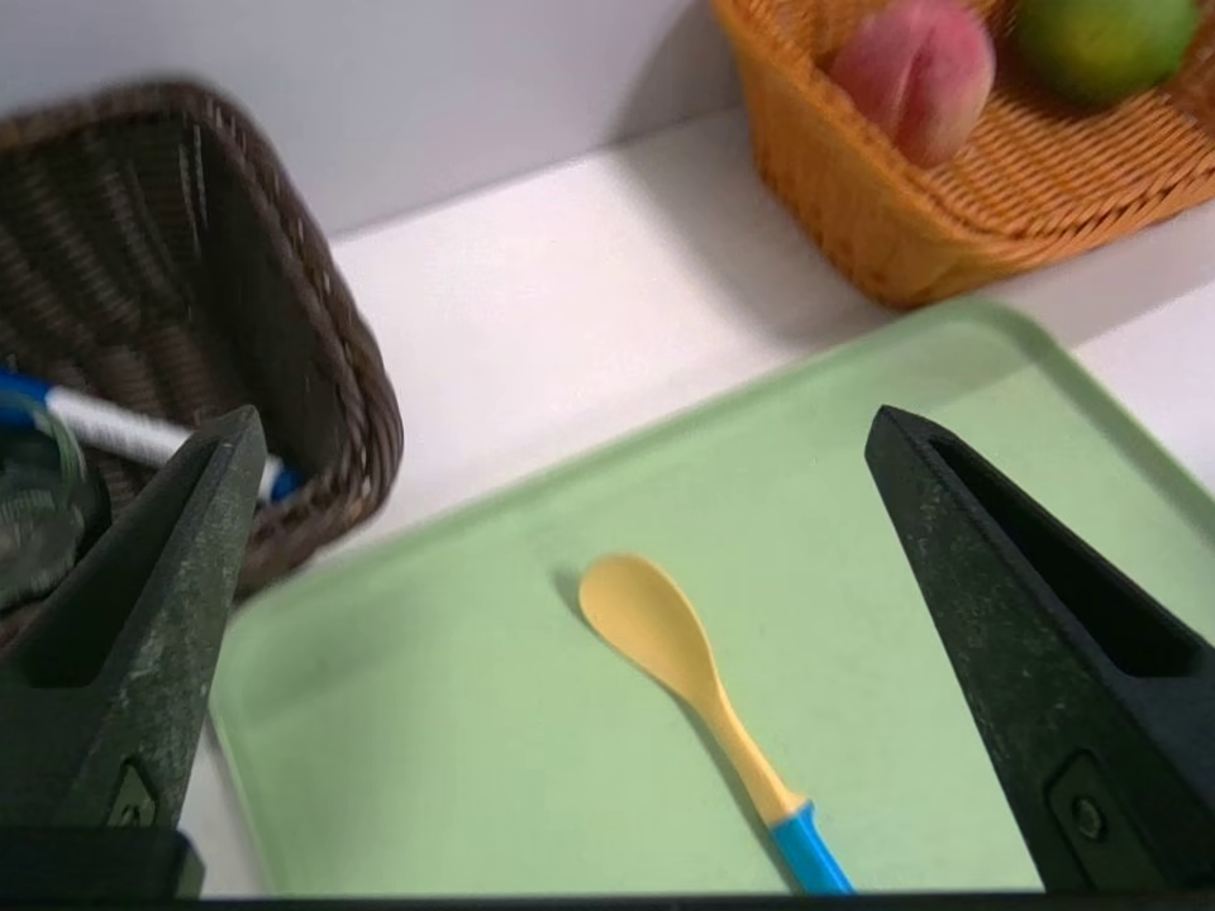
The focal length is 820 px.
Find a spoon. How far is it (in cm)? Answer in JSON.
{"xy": [637, 609], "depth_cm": 29.4}
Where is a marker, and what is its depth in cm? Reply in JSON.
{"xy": [142, 438], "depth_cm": 31.6}
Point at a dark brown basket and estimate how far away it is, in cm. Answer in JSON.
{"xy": [85, 244], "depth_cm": 32.0}
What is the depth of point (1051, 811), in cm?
8.0
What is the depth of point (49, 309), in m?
0.332
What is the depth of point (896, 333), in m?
0.363
